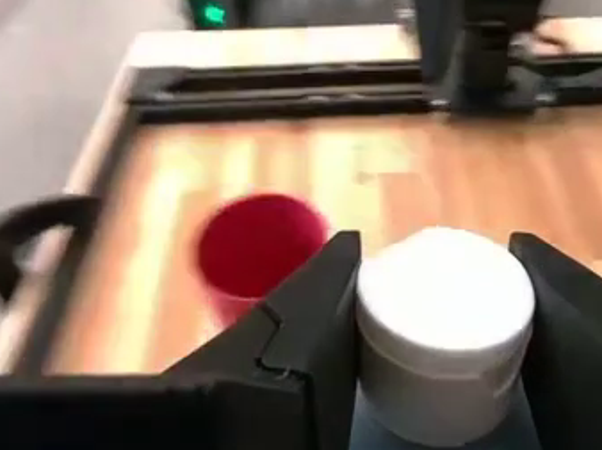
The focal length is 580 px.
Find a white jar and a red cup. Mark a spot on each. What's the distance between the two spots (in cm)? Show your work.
White jar: at (444, 290), depth ~ 8.6 cm
Red cup: at (266, 230), depth ~ 35.4 cm
Gap across the image ~ 8.3 cm
Depth gap = 35.4 - 8.6 = 26.8 cm
Straight-line distance = sqrt(gap across the image**2 + depth gap**2) = sqrt(8.3**2 + 26.8**2) = 28.1 cm
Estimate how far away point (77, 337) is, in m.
0.42
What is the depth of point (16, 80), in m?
2.15
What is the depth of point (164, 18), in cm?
249.2
